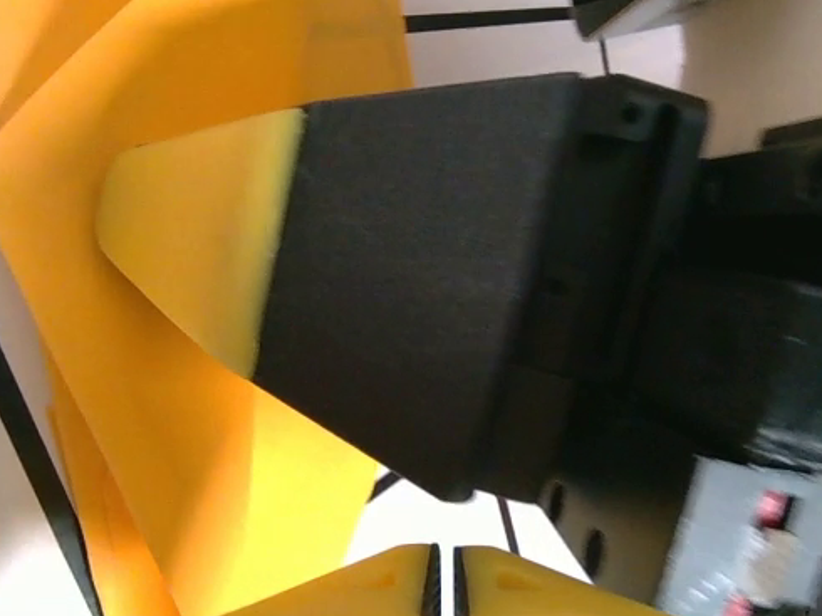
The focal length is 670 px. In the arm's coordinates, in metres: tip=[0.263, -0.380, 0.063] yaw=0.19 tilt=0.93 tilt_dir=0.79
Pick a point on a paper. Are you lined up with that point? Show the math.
Paper: at (156, 59)
Going straight down, the gripper lands at: (247, 510)
Offset right in the image: about -0.021 m
Offset up in the image: about 0.080 m
Image right, in the arm's axes = (cos(yaw), sin(yaw)) = (cos(0.19), sin(0.19)) = (0.982, 0.189)
Image up, in the arm's axes = (-sin(yaw), cos(yaw)) = (-0.189, 0.982)
Move = offset right * image right + offset up * image up = -0.021 * (0.982, 0.189) + 0.080 * (-0.189, 0.982) = (-0.036, 0.075) m
Goal = tip + move = (0.263, -0.380) + (-0.036, 0.075) = (0.227, -0.305) m
Length of the move = sqrt((-0.036)^2 + 0.075^2) = 0.083 m
Lined up (within 0.02 m)? 0.083 >= 0.02, so no
